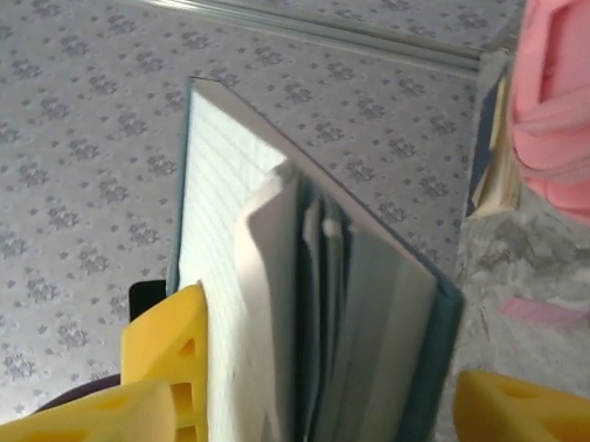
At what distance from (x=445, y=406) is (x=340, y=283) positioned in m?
0.634

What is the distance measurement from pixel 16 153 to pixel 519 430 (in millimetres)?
842

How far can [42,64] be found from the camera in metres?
0.772

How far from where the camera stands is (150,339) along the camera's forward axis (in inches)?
5.57

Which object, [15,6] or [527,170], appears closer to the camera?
[527,170]

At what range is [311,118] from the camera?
0.782m

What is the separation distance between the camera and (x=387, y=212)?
29.84 inches

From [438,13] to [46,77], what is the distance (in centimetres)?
65.3

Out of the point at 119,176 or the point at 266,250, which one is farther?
the point at 119,176

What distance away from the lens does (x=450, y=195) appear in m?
0.769

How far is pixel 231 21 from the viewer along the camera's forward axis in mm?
804

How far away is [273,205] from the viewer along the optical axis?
71mm

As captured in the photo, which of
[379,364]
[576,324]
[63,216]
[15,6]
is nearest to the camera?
[379,364]

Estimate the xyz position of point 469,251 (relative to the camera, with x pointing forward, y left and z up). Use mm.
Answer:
(642, -248, -43)

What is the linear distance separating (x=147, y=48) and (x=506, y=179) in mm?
616

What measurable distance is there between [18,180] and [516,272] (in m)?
0.739

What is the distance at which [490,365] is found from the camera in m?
0.519

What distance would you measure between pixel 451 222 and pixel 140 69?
58.6cm

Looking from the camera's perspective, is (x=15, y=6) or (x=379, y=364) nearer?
(x=379, y=364)

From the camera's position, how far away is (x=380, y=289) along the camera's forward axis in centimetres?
6.1

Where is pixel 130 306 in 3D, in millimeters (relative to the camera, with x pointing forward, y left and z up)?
(227, 81, -42)

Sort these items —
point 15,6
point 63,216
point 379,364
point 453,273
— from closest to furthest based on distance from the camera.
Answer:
point 379,364 → point 453,273 → point 63,216 → point 15,6

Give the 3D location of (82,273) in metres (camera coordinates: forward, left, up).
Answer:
(0.713, 0.330, -0.082)
